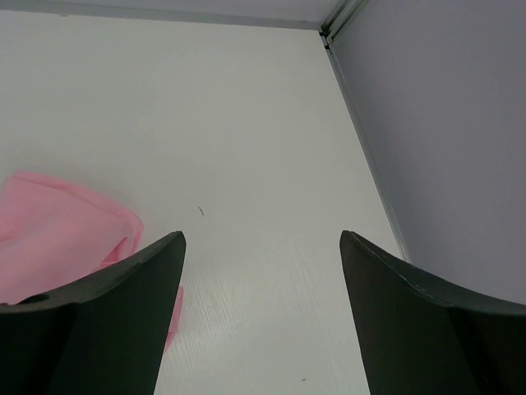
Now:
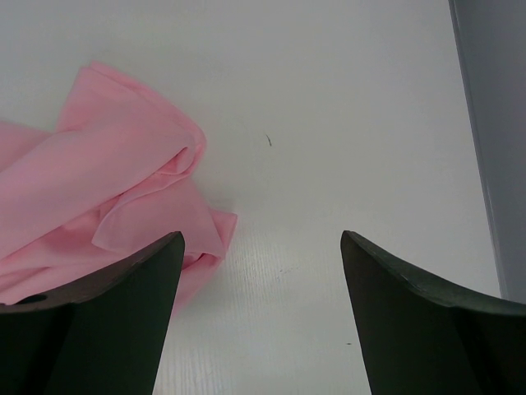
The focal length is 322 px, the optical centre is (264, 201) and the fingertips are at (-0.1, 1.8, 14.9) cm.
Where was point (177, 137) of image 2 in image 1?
[115, 228]
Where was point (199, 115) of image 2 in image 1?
[132, 202]
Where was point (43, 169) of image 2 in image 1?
out of view
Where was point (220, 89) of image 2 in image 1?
[149, 174]
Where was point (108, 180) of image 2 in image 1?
[51, 282]
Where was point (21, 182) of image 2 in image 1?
out of view
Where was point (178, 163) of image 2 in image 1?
[120, 252]
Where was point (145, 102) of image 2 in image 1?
[77, 199]
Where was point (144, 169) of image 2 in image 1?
[86, 265]
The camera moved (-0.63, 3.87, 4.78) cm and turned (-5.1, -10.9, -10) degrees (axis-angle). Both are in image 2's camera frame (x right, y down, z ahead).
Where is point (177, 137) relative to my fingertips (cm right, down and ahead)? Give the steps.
Match in image 1: (115, 228)
Lens distortion: small
Corrected for the turn = (115, 228) rotated by (5.1, 10.9, 10) degrees = (184, 179)
Disparity in y = 179 − 137 = 42 px
Pixels from centre = 179 − 201 = -22 px
Depth = (focal length × move down − pixels from centre × move ahead) ÷ disparity = (322 × 3.87 − (-22) × 4.78) ÷ 42 = (1246.14 − (-105.16)) ÷ 42 = 1351.3 ÷ 42 = 32.2 cm
Right of the camera = (x − centre x) × depth ÷ focal length = (177 − 264) × 32.2 ÷ 322 = -8.7 cm
Down from the camera = (y − centre y) × depth ÷ focal length = (137 − 201) × 32.2 ÷ 322 = -6.4 cm
From the fingertips = (right, down, depth) − fingertips = (-8.7, -6.4, 32.2) − (-0.1, 1.8, 14.9) = (-8.6, -8.2, 17.3) cm
Between the fingers? no
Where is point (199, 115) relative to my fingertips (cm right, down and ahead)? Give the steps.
Match in image 1: (132, 202)
Lens distortion: small
Corrected for the turn = (132, 202) rotated by (5.1, 10.9, 10) degrees = (202, 157)
Disparity in y = 157 − 115 = 42 px
Pixels from centre = 157 − 201 = -44 px
Depth = (focal length × move down − pixels from centre × move ahead) ÷ disparity = (322 × 3.87 − (-44) × 4.78) ÷ 42 = (1246.14 − (-210.32)) ÷ 42 = 1456.46 ÷ 42 = 34.7 cm
Right of the camera = (x − centre x) × depth ÷ focal length = (199 − 264) × 34.7 ÷ 322 = -7.0 cm
Down from the camera = (y − centre y) × depth ÷ focal length = (115 − 201) × 34.7 ÷ 322 = -9.3 cm
From the fingertips = (right, down, depth) − fingertips = (-7.0, -9.3, 34.7) − (-0.1, 1.8, 14.9) = (-6.9, -11.1, 19.8) cm
Between the fingers? no
